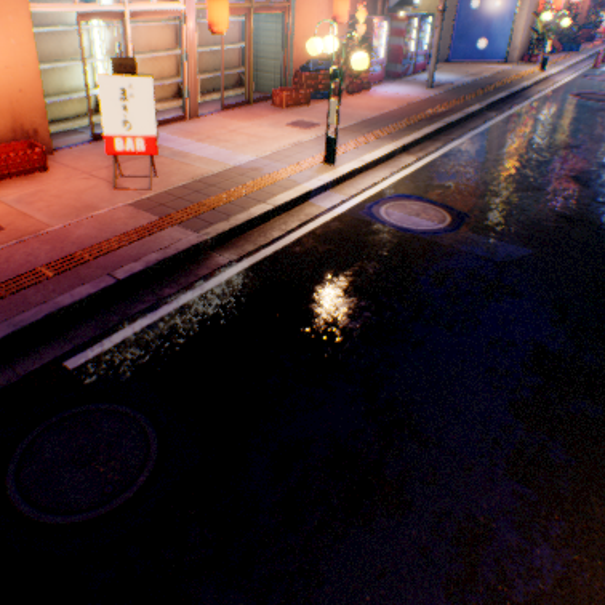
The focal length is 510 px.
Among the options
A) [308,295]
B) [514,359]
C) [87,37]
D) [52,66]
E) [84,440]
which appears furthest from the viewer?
[87,37]

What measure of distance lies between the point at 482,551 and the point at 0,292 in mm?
4778

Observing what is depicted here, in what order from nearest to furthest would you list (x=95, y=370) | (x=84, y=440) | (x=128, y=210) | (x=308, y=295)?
(x=84, y=440) → (x=95, y=370) → (x=308, y=295) → (x=128, y=210)

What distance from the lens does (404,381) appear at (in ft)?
15.6

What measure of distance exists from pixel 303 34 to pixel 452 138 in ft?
17.5

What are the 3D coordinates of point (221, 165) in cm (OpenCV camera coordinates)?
(-145, -247, 877)

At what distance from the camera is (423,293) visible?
19.7 feet

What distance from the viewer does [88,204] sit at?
23.2ft

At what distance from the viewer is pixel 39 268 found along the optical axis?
5540mm

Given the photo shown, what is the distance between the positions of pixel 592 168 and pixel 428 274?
6.18 meters

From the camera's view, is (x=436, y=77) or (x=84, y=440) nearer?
(x=84, y=440)

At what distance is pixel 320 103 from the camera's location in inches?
534

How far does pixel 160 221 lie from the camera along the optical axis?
6.69 m

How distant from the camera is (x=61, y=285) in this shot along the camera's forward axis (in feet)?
17.3

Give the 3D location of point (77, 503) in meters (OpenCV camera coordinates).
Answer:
(-1.51, 1.30, 3.53)

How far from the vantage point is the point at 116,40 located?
10.9 meters

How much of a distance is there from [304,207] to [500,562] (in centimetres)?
549

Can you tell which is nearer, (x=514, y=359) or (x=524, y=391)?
(x=524, y=391)

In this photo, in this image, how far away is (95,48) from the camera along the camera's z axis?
10.6m

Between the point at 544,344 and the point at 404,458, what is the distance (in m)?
2.21

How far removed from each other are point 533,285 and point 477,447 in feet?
9.31

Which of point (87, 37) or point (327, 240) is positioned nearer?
point (327, 240)

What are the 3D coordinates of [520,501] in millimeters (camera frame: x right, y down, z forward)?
(1467, 1310, 3834)
